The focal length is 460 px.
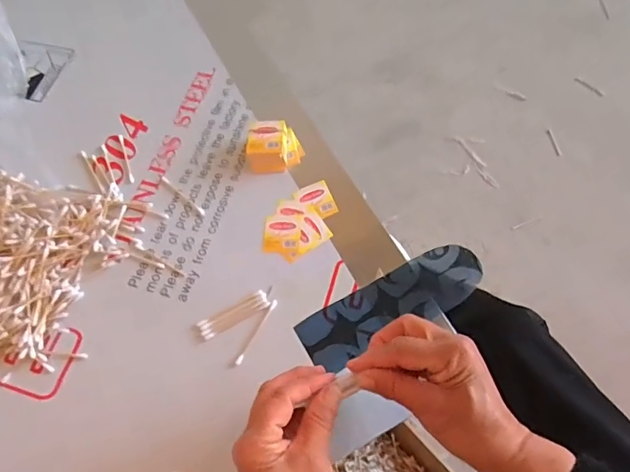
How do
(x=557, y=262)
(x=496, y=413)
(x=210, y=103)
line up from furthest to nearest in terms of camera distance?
(x=557, y=262)
(x=210, y=103)
(x=496, y=413)

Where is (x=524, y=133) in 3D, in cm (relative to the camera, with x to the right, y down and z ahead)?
(47.2, -23.3, 104.7)

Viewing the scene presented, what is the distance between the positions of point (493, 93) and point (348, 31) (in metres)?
0.377

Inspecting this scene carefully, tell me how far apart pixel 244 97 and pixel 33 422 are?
0.416m

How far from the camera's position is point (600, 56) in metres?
1.059

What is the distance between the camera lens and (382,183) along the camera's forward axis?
3.354 ft

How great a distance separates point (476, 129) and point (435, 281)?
0.708 metres

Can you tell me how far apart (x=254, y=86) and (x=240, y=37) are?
0.131 metres

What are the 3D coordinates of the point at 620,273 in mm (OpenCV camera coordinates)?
(594, 74, 903)

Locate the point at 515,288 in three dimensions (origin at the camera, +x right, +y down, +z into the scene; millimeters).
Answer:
(389, 101, 897)

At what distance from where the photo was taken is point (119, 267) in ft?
1.619

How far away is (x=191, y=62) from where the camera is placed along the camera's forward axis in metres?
0.704

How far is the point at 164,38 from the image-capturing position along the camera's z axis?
0.694m

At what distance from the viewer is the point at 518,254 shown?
0.925 m

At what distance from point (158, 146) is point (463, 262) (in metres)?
0.372

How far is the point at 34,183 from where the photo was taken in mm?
523

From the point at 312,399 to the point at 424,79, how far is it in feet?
3.134

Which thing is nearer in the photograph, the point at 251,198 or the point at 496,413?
the point at 496,413

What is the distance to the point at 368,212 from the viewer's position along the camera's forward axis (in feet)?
1.639

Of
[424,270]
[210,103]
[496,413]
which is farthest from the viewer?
[210,103]

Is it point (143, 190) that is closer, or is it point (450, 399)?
point (450, 399)

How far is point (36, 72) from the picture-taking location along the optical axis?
0.615 meters

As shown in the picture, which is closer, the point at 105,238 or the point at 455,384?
the point at 455,384
